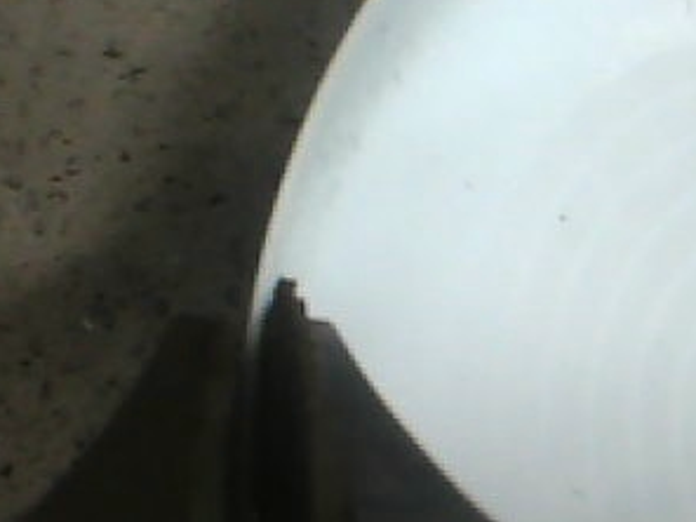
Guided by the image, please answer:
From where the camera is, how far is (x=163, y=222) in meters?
0.168

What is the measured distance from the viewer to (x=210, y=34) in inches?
6.88

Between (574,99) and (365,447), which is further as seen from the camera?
(574,99)

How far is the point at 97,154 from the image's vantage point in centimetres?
16.6

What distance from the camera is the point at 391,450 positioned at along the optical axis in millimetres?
96

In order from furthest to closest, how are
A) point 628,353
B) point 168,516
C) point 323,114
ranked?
point 628,353 → point 323,114 → point 168,516

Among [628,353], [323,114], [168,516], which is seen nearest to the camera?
[168,516]

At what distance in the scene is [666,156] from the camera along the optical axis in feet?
0.610

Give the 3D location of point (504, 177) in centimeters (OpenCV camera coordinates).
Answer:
(2.4, -1.3, 17.7)

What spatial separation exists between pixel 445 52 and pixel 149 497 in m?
0.103

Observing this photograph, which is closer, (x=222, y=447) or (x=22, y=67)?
(x=222, y=447)

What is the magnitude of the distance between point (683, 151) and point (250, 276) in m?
0.072

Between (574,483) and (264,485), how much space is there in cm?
7.6

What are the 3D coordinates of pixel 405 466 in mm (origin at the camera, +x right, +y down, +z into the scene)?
(4, 16, 93)

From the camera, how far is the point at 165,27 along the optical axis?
0.567 feet

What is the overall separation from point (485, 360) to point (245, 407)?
0.186 ft

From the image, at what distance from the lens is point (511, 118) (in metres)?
0.177

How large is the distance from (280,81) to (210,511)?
105 mm

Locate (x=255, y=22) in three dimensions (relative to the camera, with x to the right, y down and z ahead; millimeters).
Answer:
(-14, -37, 178)

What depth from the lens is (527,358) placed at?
0.576 ft

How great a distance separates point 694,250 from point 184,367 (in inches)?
4.06

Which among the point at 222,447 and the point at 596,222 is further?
the point at 596,222

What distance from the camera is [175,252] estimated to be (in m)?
0.167
